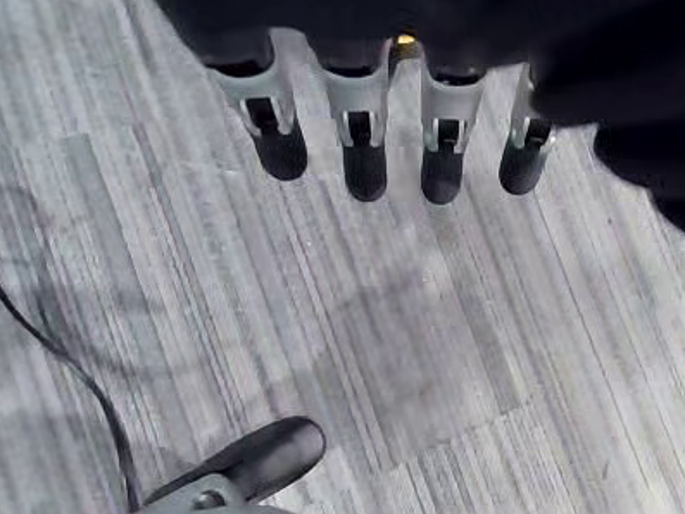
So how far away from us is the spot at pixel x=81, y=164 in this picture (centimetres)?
68.4
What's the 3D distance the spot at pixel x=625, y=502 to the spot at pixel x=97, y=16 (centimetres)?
89.1
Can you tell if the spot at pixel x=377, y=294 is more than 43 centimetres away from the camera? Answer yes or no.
yes
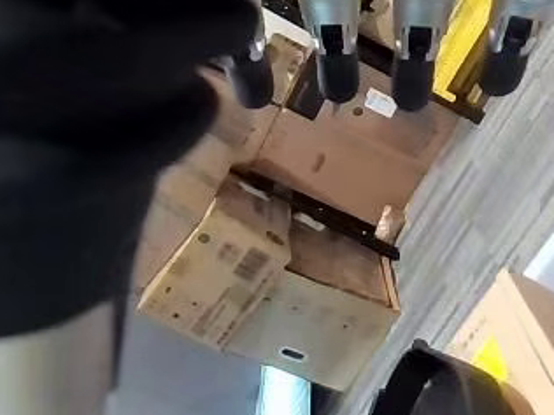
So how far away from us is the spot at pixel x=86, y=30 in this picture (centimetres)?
6.2
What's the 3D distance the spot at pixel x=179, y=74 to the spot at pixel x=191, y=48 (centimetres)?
0.4
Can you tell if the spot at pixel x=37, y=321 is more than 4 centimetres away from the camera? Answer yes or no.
yes
